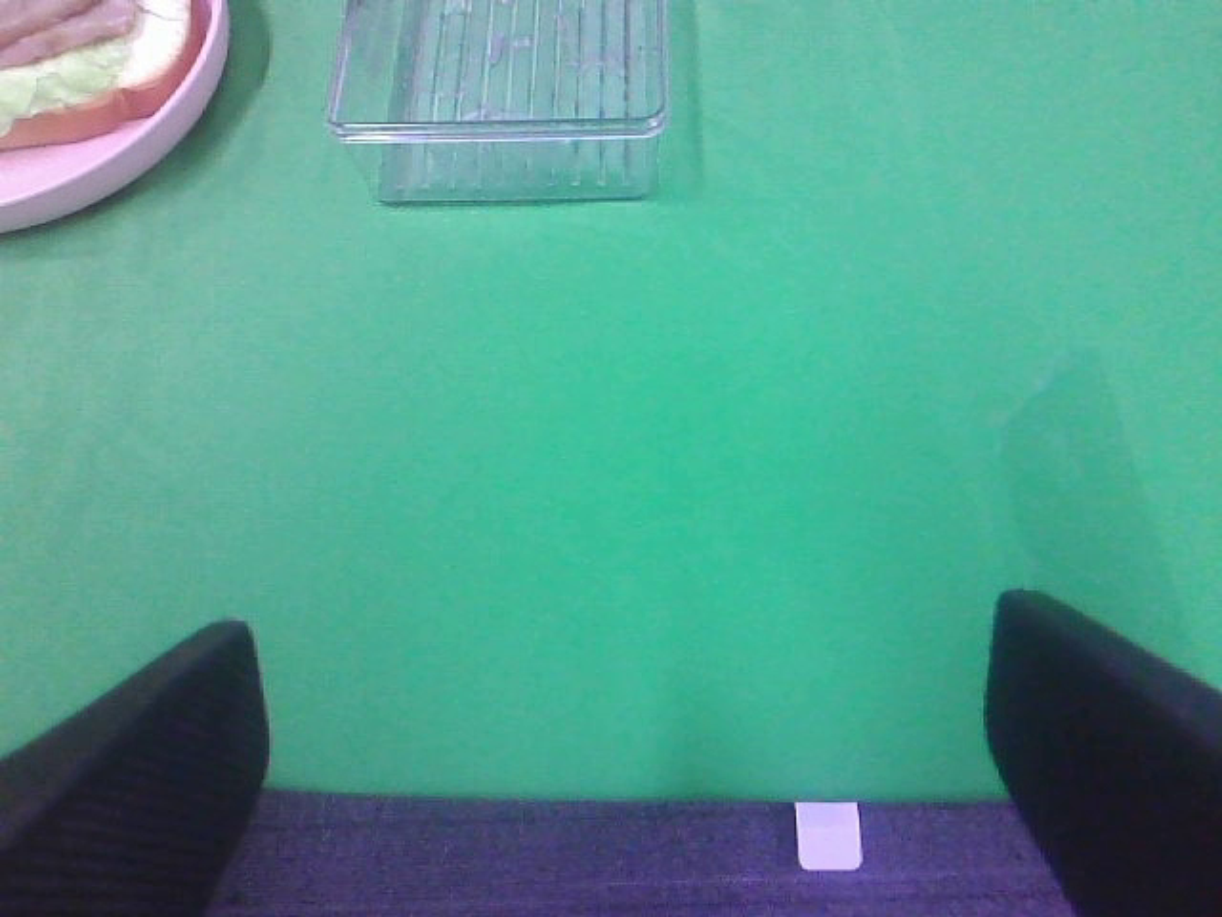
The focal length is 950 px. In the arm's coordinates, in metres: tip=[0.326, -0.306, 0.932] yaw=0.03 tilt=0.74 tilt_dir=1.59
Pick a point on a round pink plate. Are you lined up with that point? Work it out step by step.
Round pink plate: pixel (48, 182)
Where the gripper would land if lowered vertically: (590, 751)
Offset right in the image ≈ -0.217 m
Offset up in the image ≈ 0.219 m
Image right, in the arm's axes = (cos(yaw), sin(yaw)) = (cos(0.03), sin(0.03)) = (1.000, 0.030)
Image up, in the arm's axes = (-sin(yaw), cos(yaw)) = (-0.030, 1.000)
Move = offset right × image right + offset up × image up = -0.217 × (1.000, 0.030) + 0.219 × (-0.030, 1.000) = (-0.224, 0.212) m
New position = tip + move = (0.326, -0.306) + (-0.224, 0.212) = (0.102, -0.094) m
Distance to move = √((-0.224)² + 0.212²) = 0.308 m
Lined up (within 0.02 m)? 0.308 ≥ 0.02, so no
